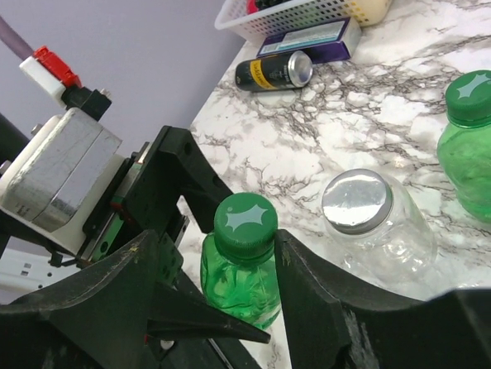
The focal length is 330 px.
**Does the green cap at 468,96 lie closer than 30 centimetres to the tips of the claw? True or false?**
True.

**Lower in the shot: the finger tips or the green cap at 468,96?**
The finger tips.

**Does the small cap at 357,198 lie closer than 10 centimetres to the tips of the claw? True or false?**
False.

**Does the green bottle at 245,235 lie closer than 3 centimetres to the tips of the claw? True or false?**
True.

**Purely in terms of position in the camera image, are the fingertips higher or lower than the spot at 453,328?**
Higher.

